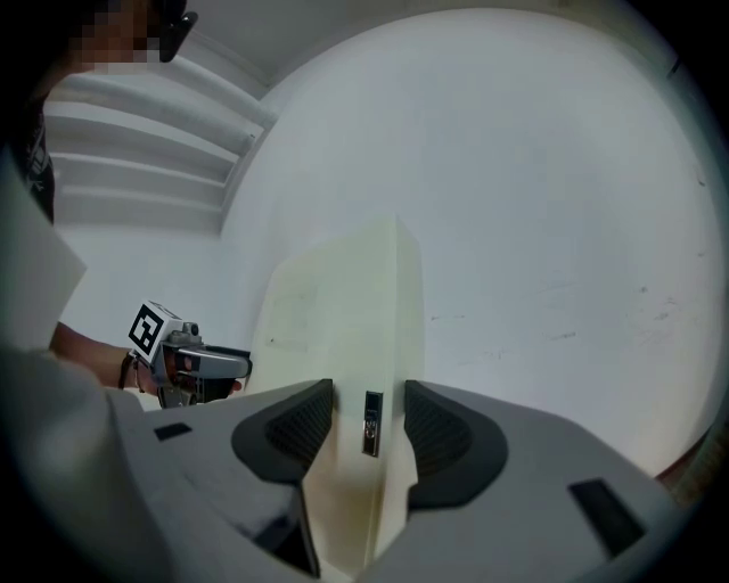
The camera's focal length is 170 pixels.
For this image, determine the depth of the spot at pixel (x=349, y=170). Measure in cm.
41.3

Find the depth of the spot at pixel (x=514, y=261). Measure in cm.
27.2

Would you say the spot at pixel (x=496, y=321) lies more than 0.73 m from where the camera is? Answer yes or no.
No

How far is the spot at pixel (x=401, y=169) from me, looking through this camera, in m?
0.355

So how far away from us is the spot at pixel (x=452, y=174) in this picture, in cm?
30.8

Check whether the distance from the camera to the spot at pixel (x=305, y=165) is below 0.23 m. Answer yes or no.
No

